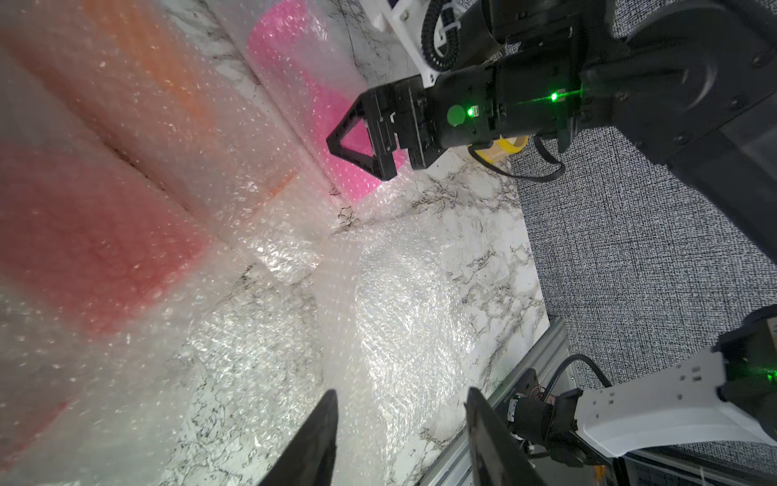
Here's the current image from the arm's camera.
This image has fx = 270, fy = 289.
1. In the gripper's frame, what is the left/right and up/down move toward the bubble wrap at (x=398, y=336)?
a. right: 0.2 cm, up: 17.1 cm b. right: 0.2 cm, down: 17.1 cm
b.
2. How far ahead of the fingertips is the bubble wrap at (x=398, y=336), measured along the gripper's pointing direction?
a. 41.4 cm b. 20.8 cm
b.
